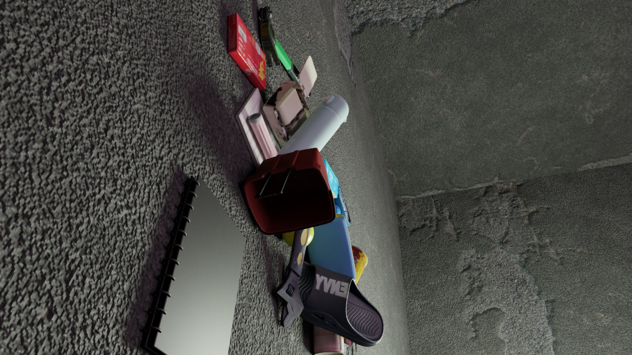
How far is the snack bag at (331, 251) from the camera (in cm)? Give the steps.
Endpoints: (342, 215), (342, 274)
Real size ≈ 14.5 cm
Size in pixels = 274 - 215 = 59 px
Focal length ≈ 450 px
Depth = focal length * real size / size in pixels = 450 * 14.5 / 59 = 110.6 cm
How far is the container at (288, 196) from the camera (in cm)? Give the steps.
Endpoints: (245, 203), (328, 182)
Real size ≈ 14.5 cm
Size in pixels = sqrt((328 - 245)^2 + (203 - 182)^2) = 86 px
Depth = focal length * real size / size in pixels = 450 * 14.5 / 86 = 75.9 cm
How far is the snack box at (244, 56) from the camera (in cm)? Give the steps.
Endpoints: (229, 15), (263, 89)
Real size ≈ 16.0 cm
Size in pixels = sqrt((263 - 229)^2 + (89 - 15)^2) = 81 px
Depth = focal length * real size / size in pixels = 450 * 16.0 / 81 = 88.9 cm
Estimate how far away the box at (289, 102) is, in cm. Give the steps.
Endpoints: (309, 55), (279, 149)
Real size ≈ 21.4 cm
Size in pixels = sqrt((309 - 279)^2 + (149 - 55)^2) = 99 px
Depth = focal length * real size / size in pixels = 450 * 21.4 / 99 = 97.3 cm
